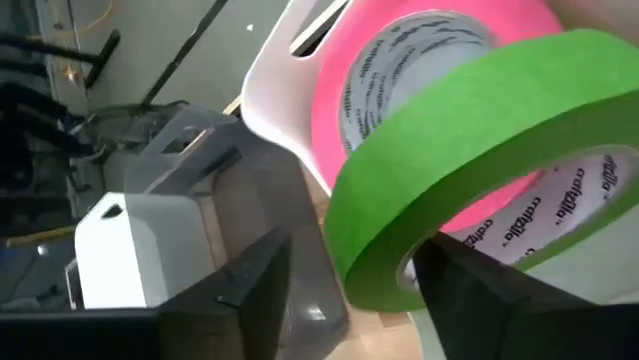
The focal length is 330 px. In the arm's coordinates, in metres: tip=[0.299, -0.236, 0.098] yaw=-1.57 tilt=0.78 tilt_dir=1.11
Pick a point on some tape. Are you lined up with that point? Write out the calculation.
Tape: at (537, 115)
Going straight down, the gripper lands at: (356, 236)
Gap right in the picture ≈ 0.052 m
Gap up in the picture ≈ 0.034 m
Picture right, in the arm's axes = (cos(yaw), sin(yaw)) = (cos(-1.57), sin(-1.57)) = (0.001, -1.000)
Picture up, in the arm's axes = (-sin(yaw), cos(yaw)) = (1.000, 0.001)
Move = gap right × picture right + gap up × picture up = 0.052 × (0.001, -1.000) + 0.034 × (1.000, 0.001) = (0.034, -0.052) m
Goal = tip + move = (0.299, -0.236) + (0.034, -0.052) = (0.333, -0.288) m
Distance to move = √(0.034² + (-0.052)²) = 0.062 m
Lined up (within 0.02 m)? 0.062 ≥ 0.02, so no
